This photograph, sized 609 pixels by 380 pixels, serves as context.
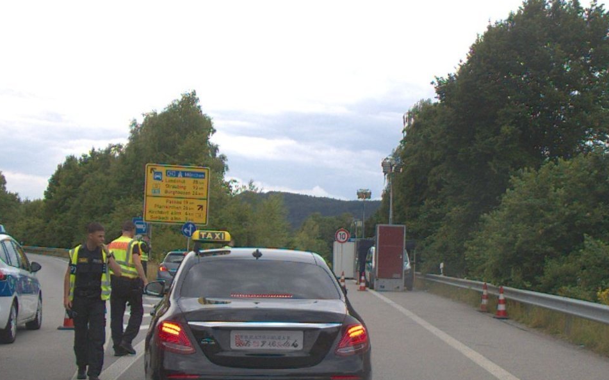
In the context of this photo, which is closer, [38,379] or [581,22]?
[38,379]

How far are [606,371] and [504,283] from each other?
13691 mm

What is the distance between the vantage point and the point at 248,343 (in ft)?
24.9

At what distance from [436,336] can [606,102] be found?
1068 inches

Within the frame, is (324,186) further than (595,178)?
Yes

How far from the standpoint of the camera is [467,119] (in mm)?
44596

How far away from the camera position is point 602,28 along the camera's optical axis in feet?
146

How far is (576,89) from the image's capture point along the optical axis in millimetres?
43497

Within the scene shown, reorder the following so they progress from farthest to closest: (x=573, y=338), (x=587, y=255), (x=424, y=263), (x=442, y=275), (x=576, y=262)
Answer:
(x=424, y=263) → (x=442, y=275) → (x=576, y=262) → (x=587, y=255) → (x=573, y=338)

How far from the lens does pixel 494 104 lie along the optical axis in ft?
143

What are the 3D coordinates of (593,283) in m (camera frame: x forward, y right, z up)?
(23.26, 6.51, -2.01)

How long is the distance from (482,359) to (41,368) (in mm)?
6158

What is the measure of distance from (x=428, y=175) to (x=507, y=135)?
19616 mm

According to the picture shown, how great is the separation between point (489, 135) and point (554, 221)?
17515mm

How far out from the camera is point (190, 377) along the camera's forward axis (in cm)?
747

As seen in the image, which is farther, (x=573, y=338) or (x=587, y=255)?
(x=587, y=255)

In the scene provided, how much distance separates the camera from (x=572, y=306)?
64.1 ft

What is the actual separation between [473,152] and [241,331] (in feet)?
121

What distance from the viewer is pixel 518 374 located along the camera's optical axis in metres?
13.0

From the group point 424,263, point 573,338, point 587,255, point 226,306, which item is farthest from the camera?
point 424,263

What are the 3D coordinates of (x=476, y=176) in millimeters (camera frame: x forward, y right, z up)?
(46186, 7648, 545)

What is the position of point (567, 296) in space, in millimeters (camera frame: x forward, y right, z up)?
(22119, 5639, -2187)

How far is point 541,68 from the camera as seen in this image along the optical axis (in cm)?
4361
